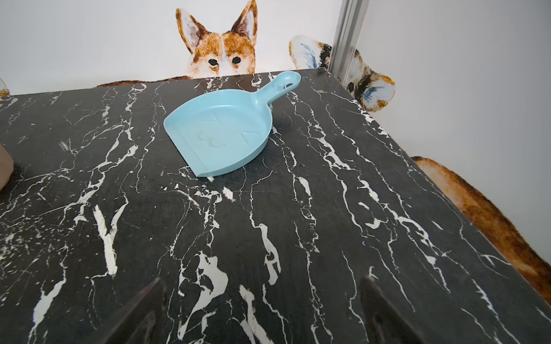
Q1. Point <201, 121> is how far from the camera?
A1. 28.6 cm

Q2. camera to point <70, 153> distance pls
A2. 24.1 cm

Q3. Check whether the distance from the camera to point <399, 255> is below 35 cm.
A3. yep

Q4. distance from camera to point <424, 35>?
A4. 29.4 cm

Q5. Distance from point <97, 189> to point <399, 255>?
A5. 31.5 cm

